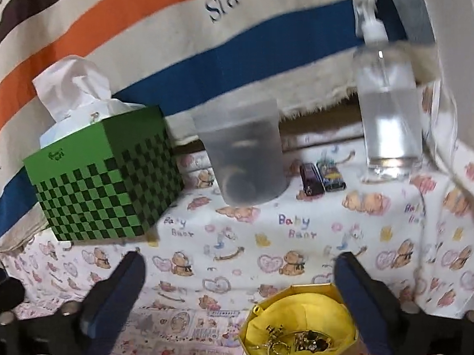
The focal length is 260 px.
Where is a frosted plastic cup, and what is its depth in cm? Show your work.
Position in the image: (244, 156)
Opposite edges: (235, 107), (254, 205)
Apparent span = sqrt((254 - 235)^2 + (205 - 107)^2) = 100 px
Physical span ≈ 10.4 cm
Distance from the camera = focal length * physical span / apparent span = 260 * 10.4 / 100 = 27.0 cm
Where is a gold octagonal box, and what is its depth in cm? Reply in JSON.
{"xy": [299, 340], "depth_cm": 22.3}
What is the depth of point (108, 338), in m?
0.066
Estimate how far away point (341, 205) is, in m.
0.235
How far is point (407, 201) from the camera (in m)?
0.218
